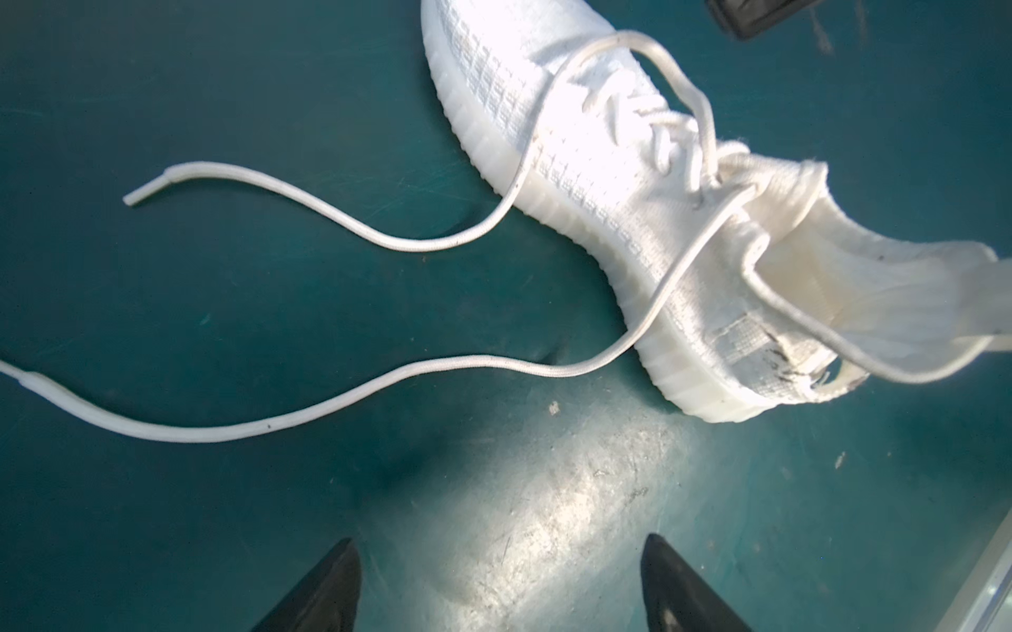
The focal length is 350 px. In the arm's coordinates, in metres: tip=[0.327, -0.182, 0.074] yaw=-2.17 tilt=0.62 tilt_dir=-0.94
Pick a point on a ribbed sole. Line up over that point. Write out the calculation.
Ribbed sole: at (683, 378)
Where the gripper would land: (460, 485)
Error right in the image ~ 0.097 m
Error up in the image ~ 0.044 m
Image right, in the arm's axes = (cos(yaw), sin(yaw)) = (cos(-2.17), sin(-2.17)) = (-0.564, -0.826)
Image up, in the arm's axes = (-sin(yaw), cos(yaw)) = (0.826, -0.564)
Move = error right * image right + error up * image up = 0.097 * (-0.564, -0.826) + 0.044 * (0.826, -0.564) = (-0.018, -0.105) m
Target = tip + move = (0.327, -0.182) + (-0.018, -0.105) = (0.309, -0.287) m
Length of the move = sqrt((-0.018)**2 + (-0.105)**2) = 0.107 m
Already lined up (within 0.02 m)? 0.107 >= 0.02, so no
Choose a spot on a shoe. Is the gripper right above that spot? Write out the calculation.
Shoe: at (799, 290)
Where the gripper would land: (460, 485)
Error right in the image ~ 0.117 m
Error up in the image ~ 0.074 m
Image right, in the arm's axes = (cos(yaw), sin(yaw)) = (cos(-2.17), sin(-2.17)) = (-0.564, -0.826)
Image up, in the arm's axes = (-sin(yaw), cos(yaw)) = (0.826, -0.564)
Move = error right * image right + error up * image up = 0.117 * (-0.564, -0.826) + 0.074 * (0.826, -0.564) = (-0.005, -0.138) m
Target = tip + move = (0.327, -0.182) + (-0.005, -0.138) = (0.322, -0.320) m
Length of the move = sqrt((-0.005)**2 + (-0.138)**2) = 0.138 m
Lined up (within 0.02 m)? 0.138 >= 0.02, so no
